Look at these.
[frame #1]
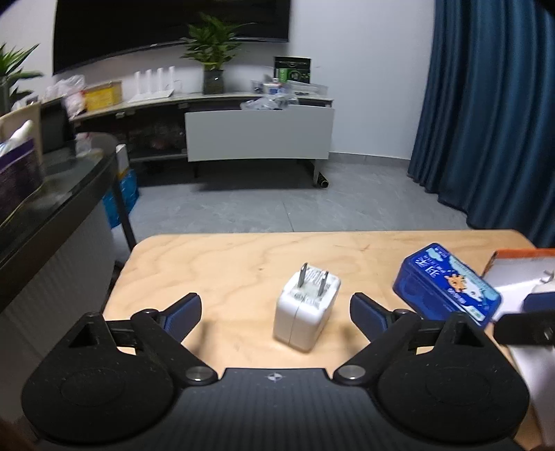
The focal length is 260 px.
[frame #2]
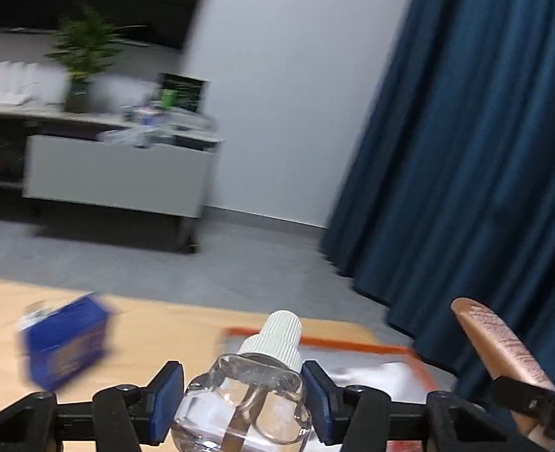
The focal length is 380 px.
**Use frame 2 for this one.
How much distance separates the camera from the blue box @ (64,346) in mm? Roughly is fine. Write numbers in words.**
Two hundred sixty-two millimetres

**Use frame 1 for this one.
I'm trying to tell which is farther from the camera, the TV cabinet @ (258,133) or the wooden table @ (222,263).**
The TV cabinet

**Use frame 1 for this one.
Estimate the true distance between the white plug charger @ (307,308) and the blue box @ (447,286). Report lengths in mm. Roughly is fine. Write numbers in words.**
One hundred fifteen millimetres

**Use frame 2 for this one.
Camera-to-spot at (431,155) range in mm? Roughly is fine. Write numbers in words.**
One thousand four hundred fifty-eight millimetres

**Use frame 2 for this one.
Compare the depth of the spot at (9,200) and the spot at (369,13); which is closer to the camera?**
The spot at (9,200)

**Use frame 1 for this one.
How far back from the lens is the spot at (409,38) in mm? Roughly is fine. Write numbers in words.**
One thousand ninety-three millimetres

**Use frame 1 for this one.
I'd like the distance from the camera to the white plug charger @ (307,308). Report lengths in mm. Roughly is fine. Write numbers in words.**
One hundred thirty-five millimetres

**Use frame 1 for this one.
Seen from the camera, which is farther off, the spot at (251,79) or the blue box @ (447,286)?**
The spot at (251,79)

